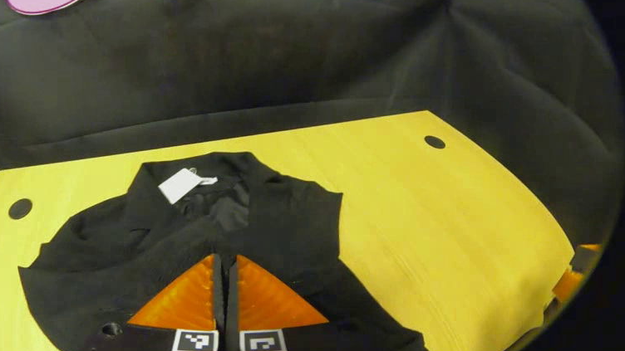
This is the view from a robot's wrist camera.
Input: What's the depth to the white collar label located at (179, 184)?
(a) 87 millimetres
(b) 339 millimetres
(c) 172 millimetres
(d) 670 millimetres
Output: (b) 339 millimetres
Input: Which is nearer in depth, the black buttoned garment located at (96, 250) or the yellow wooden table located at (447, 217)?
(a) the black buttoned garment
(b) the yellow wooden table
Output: (a) the black buttoned garment
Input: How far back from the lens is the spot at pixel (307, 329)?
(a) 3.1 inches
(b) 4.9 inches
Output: (a) 3.1 inches
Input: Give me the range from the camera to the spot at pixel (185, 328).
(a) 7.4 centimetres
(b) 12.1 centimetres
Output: (a) 7.4 centimetres
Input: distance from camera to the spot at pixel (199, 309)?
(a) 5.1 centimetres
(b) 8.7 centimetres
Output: (b) 8.7 centimetres
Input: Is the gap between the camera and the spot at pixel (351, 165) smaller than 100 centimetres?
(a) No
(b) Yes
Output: (b) Yes
